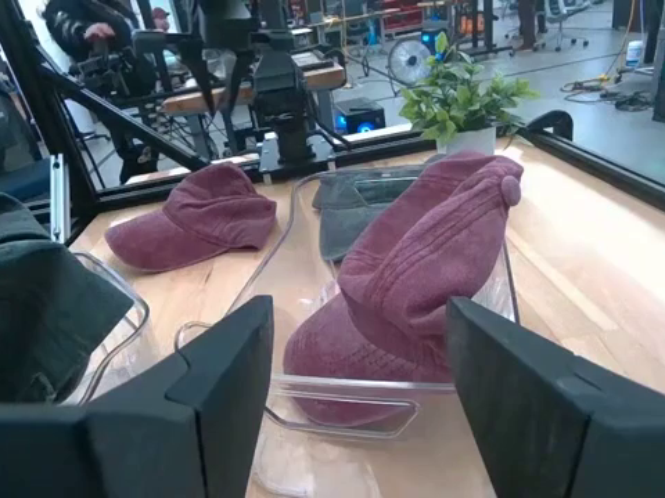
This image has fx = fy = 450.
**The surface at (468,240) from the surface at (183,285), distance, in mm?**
Just about 361 mm.

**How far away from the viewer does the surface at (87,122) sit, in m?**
It's about 0.76 m away.

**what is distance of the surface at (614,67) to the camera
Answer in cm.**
Roughly 349 cm.

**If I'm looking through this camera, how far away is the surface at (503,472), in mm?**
Somewhere near 82 mm.

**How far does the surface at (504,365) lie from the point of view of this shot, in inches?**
Roughly 3 in from the viewpoint.

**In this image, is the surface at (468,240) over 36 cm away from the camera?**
nope

